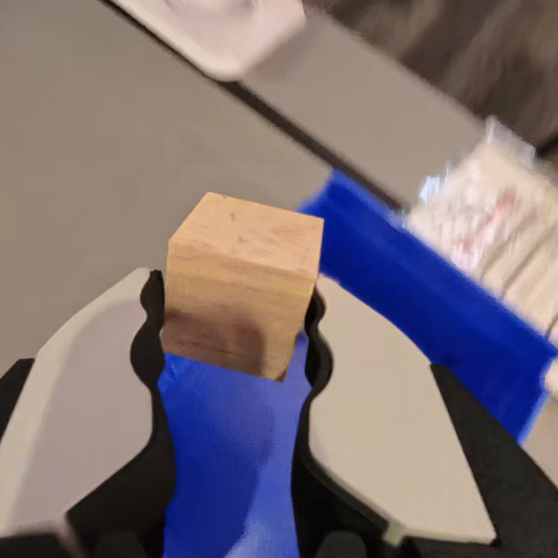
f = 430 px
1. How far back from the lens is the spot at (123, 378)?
roughly 3.2 inches
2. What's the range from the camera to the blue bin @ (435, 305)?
roughly 14.2 inches
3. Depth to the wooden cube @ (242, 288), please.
roughly 4.4 inches
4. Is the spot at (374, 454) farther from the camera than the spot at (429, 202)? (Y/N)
N
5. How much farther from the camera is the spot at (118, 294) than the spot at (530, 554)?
roughly 1.9 inches
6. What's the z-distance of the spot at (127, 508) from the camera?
roughly 2.5 inches
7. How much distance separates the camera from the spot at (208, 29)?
roughly 19.6 inches
